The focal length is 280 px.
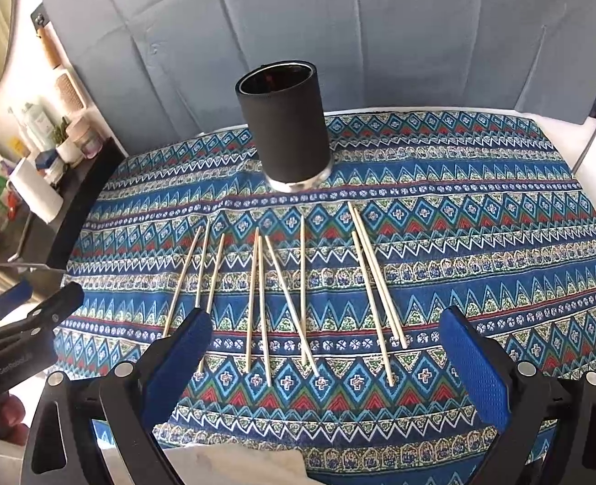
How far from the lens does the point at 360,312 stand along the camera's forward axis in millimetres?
305

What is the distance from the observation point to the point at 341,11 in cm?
32.5

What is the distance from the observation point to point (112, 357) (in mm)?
325

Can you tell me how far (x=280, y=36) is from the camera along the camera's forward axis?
372 mm

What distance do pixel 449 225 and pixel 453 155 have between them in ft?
0.493

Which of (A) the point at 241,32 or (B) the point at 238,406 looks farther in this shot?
(A) the point at 241,32

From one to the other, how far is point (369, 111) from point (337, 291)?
14.39 inches

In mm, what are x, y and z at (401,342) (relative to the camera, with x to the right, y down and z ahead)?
(110, 109, 276)

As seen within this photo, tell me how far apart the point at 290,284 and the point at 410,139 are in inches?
12.69

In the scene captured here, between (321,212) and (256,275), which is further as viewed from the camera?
(321,212)

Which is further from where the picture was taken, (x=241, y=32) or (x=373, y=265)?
(x=241, y=32)

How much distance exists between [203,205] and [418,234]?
33.2cm

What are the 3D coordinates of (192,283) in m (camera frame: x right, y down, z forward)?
(-0.147, 0.057, 0.369)

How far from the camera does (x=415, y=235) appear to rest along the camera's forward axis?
340 millimetres

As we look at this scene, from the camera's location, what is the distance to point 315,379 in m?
0.274

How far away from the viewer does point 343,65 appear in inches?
16.29

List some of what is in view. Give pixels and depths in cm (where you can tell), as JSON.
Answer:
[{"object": "chopsticks", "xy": [302, 292], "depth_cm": 32.7}, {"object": "holder", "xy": [288, 127], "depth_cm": 33.4}, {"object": "white towel", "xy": [276, 480]}]

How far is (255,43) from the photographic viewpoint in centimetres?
38.4
